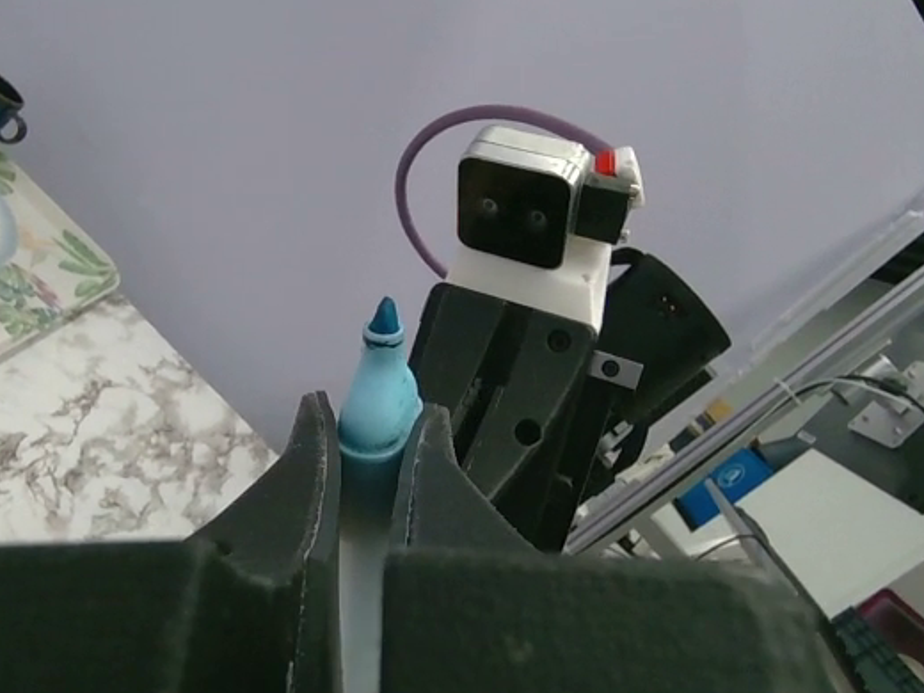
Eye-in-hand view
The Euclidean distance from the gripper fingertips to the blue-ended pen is 29 millimetres.
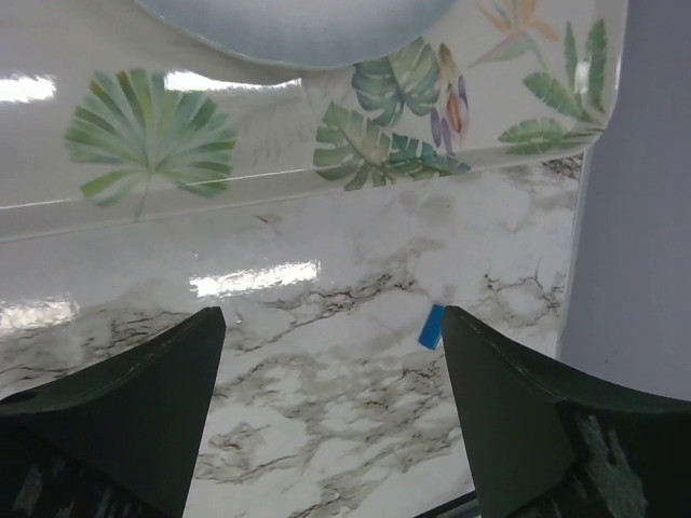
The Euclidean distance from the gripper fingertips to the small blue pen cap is 169 millimetres.
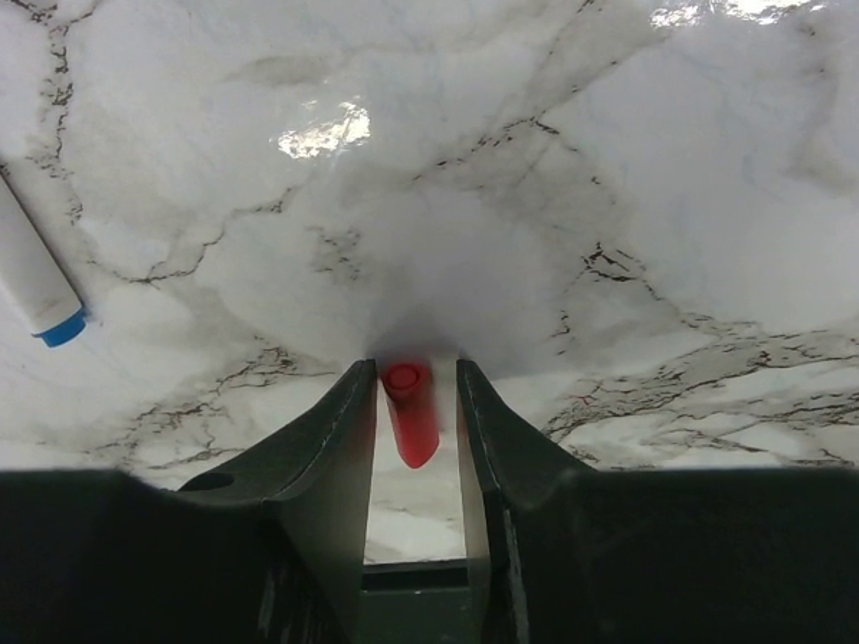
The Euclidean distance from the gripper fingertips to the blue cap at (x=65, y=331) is 90 millimetres.
